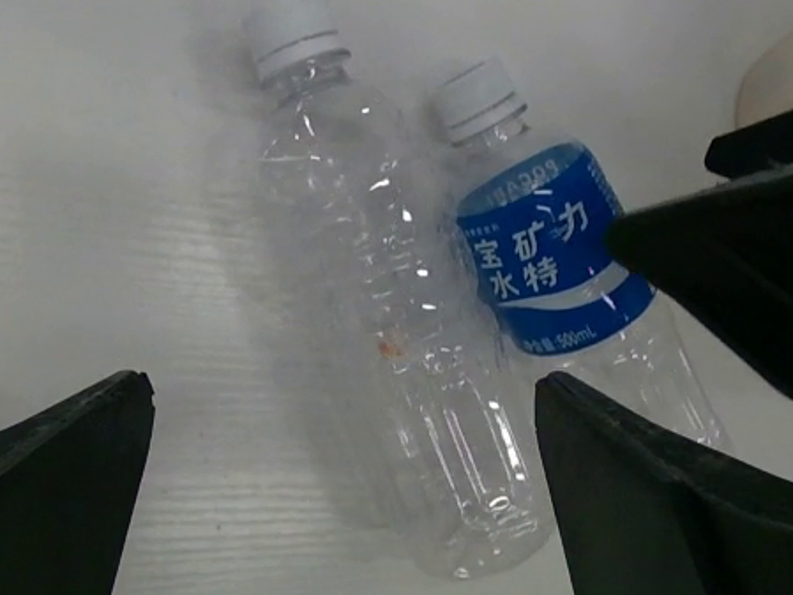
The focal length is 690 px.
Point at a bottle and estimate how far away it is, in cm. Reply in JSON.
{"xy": [368, 262], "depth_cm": 28.0}
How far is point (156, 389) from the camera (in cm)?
23.8
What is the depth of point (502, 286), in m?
0.275
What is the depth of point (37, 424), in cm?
11.1
